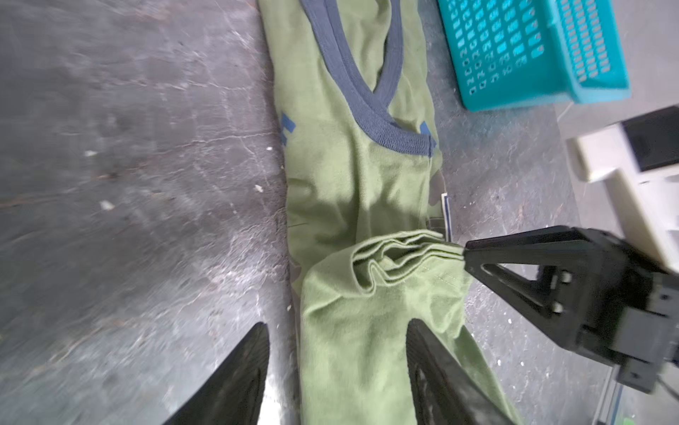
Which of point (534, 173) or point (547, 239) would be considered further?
point (534, 173)

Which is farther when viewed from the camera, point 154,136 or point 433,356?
point 154,136

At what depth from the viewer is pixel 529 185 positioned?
396 millimetres

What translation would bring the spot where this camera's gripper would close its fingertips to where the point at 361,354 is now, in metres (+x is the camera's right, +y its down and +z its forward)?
(0.016, 0.042, 0.065)

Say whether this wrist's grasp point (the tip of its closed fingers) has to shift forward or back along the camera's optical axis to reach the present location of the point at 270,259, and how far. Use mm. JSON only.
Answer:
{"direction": "forward", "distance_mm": 62}

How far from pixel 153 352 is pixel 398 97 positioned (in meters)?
0.240

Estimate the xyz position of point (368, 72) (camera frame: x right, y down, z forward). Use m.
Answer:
(0.025, -0.106, 0.205)

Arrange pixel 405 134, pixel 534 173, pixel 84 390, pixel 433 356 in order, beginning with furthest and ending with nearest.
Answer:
pixel 534 173 → pixel 405 134 → pixel 84 390 → pixel 433 356

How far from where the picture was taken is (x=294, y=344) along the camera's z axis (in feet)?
0.514

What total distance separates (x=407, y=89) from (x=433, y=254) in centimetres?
14.4

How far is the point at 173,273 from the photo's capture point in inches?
5.05

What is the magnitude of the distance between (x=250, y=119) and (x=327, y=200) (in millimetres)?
73

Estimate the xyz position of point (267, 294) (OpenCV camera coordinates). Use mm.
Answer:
(-46, 53, 152)

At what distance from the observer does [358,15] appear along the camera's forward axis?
0.694 ft

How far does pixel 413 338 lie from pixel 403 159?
0.141m

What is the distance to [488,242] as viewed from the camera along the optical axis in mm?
180

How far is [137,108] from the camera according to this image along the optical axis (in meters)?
0.130

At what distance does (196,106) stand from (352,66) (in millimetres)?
116

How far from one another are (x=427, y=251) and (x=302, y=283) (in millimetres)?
103

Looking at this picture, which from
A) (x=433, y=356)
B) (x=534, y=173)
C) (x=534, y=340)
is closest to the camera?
(x=433, y=356)

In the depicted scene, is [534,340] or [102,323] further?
[534,340]

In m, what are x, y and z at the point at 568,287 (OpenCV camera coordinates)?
(0.141, 0.047, 0.145)

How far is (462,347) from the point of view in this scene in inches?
8.84

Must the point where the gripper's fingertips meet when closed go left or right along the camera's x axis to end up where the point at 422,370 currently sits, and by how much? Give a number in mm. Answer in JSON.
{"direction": "right", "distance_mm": 29}

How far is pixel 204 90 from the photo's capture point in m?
0.149

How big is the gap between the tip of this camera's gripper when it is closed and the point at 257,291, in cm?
7.5

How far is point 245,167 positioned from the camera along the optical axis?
15.6 cm
